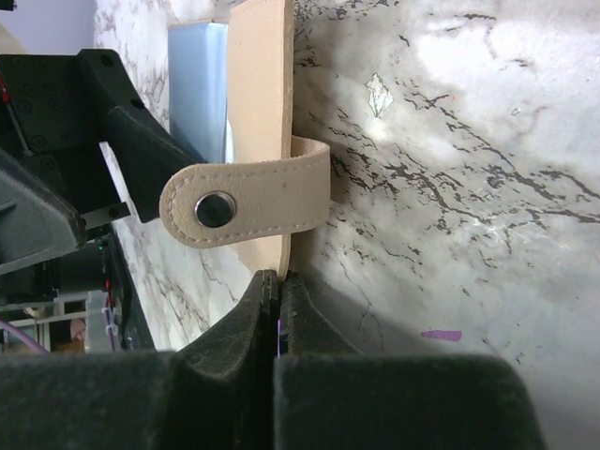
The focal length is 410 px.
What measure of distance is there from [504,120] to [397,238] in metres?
0.040

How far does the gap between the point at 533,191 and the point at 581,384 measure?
36 millimetres

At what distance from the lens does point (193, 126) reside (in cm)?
19.9

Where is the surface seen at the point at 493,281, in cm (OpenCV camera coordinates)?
(4.1, 1.2, 8.7)

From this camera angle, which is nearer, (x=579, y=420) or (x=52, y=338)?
(x=579, y=420)

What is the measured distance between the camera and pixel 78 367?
33mm

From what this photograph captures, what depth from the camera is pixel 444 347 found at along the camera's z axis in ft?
0.322

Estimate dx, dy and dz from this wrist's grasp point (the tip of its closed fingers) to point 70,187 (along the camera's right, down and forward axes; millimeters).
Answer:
(-121, -40, 74)

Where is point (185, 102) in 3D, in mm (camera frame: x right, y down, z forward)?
(-58, -62, 206)

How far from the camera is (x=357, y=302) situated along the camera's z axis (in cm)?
12.4

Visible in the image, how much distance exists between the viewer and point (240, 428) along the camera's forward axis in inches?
2.25

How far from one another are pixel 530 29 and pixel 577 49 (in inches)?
0.40

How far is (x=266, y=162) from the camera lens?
4.15 inches

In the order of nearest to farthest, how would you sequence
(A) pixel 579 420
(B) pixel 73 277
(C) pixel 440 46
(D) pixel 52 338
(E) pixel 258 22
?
(A) pixel 579 420 → (C) pixel 440 46 → (E) pixel 258 22 → (B) pixel 73 277 → (D) pixel 52 338

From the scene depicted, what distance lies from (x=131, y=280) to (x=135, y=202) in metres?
0.242

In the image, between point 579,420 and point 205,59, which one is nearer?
point 579,420

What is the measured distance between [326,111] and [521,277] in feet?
0.256

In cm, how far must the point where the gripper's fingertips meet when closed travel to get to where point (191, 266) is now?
12.8

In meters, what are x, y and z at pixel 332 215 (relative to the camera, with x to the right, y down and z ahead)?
(0.010, -0.003, 0.133)

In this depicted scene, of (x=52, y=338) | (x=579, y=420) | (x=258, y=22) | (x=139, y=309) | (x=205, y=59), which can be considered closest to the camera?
(x=579, y=420)

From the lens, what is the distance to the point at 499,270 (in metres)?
0.085

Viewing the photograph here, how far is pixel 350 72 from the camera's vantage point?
0.399 ft

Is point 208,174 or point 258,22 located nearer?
point 208,174

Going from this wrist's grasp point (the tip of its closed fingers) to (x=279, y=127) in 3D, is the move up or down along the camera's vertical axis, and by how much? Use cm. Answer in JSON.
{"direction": "up", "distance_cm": 4.8}

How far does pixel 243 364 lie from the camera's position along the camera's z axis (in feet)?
0.220

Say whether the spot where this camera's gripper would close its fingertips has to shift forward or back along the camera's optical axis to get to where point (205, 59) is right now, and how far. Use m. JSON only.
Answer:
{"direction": "forward", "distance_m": 0.026}

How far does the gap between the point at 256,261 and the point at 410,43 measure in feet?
0.305
